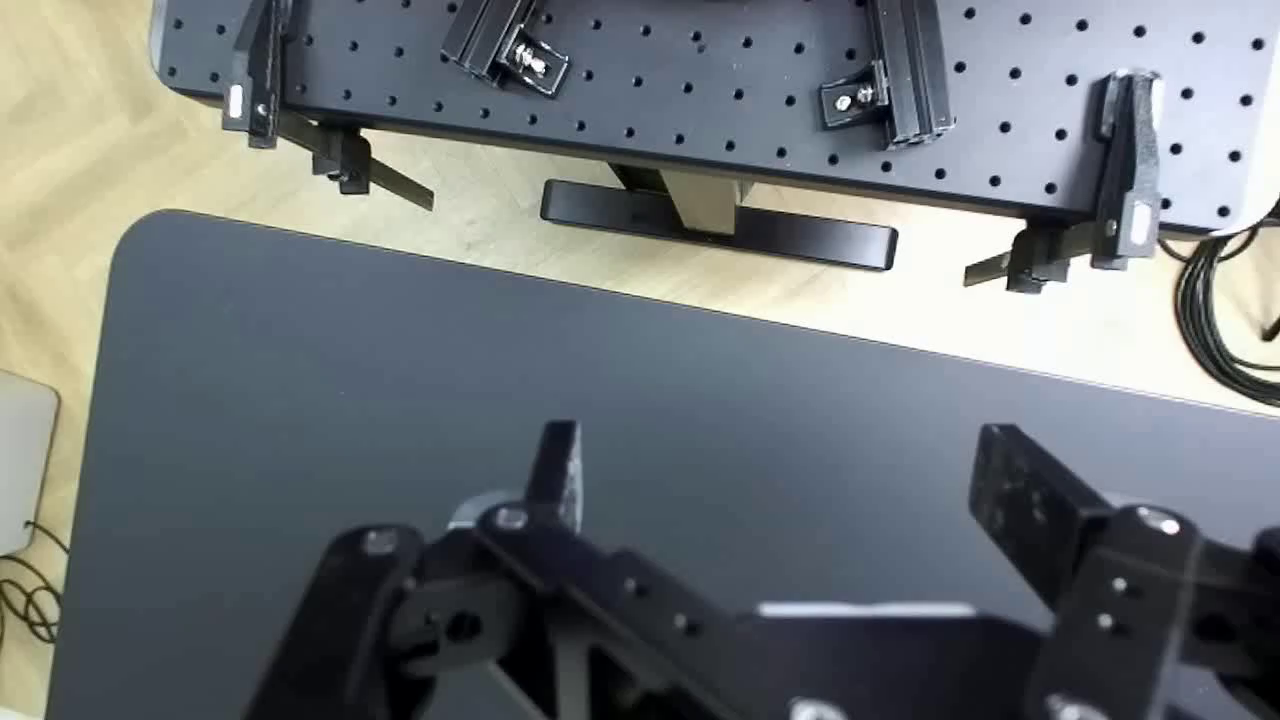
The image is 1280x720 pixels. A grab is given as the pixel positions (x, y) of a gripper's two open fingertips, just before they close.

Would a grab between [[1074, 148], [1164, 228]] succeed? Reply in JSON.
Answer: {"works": true}

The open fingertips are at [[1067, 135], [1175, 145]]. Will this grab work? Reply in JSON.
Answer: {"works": true}

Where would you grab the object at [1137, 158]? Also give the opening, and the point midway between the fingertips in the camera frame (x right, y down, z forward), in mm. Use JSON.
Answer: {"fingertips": [[1065, 167], [1173, 185]], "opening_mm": 65, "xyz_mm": [300, -118, 464]}

